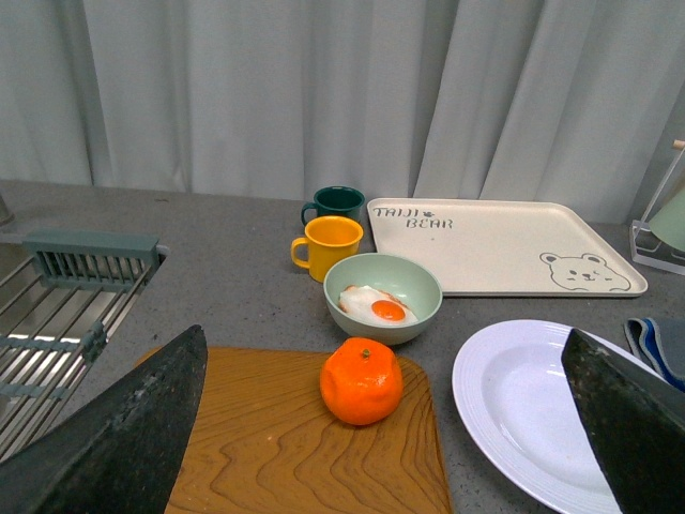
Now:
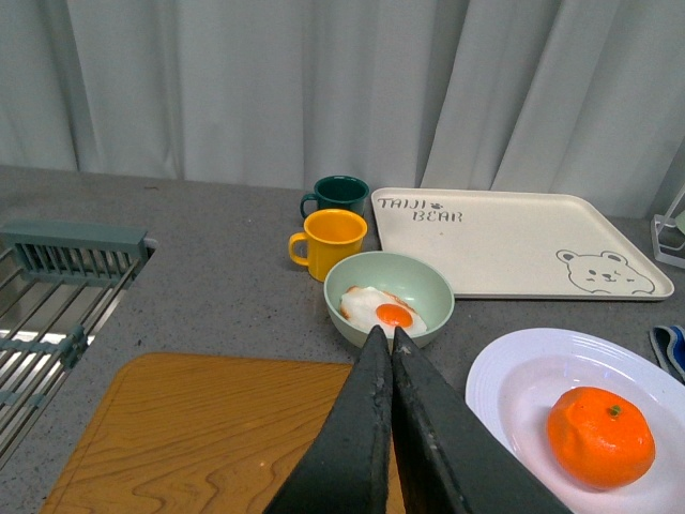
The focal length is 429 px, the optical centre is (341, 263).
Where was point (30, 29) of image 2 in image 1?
[54, 57]
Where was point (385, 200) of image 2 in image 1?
[380, 209]
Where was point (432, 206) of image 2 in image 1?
[425, 214]
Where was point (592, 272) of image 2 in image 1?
[573, 272]
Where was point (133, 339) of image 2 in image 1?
[149, 334]
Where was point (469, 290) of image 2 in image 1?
[457, 289]
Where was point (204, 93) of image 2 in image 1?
[212, 112]
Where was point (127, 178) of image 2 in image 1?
[139, 191]
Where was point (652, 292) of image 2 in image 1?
[628, 290]
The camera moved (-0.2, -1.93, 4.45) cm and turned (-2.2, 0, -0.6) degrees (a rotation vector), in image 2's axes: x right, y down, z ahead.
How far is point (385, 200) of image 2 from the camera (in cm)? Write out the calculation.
Match in image 1: (380, 209)
Lens distortion: small
With the camera's turn undone = (380, 209) rotated by (2.2, 0, 0.6) degrees = (381, 193)
Disparity in y = 193 - 200 = -7 px, too small to triangulate
Depth: about 69.8 cm
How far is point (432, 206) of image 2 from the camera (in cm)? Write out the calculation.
Match in image 1: (425, 214)
Lens distortion: small
With the camera's turn undone = (425, 214) rotated by (2.2, 0, 0.6) degrees = (426, 198)
Disparity in y = 198 - 206 = -8 px, too small to triangulate
Depth: about 69.3 cm
